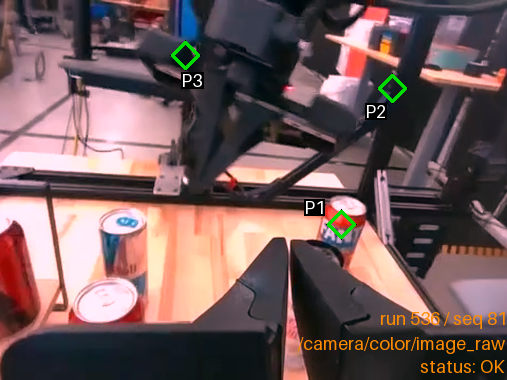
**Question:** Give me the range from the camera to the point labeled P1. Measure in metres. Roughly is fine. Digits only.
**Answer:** 0.51

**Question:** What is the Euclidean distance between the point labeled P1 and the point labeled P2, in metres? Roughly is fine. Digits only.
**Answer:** 0.29

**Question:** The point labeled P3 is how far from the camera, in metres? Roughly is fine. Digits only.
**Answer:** 0.28

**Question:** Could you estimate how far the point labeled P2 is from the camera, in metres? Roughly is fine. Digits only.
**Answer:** 0.62

